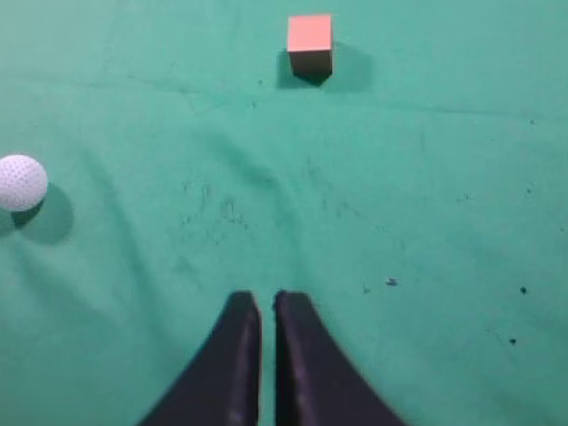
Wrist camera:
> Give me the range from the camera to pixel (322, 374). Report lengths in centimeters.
9.0
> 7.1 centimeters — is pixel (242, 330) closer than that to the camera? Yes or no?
No.
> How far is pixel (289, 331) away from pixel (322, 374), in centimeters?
1.3
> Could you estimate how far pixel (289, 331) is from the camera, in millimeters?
102
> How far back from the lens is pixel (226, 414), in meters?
0.080
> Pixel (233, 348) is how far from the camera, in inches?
3.8
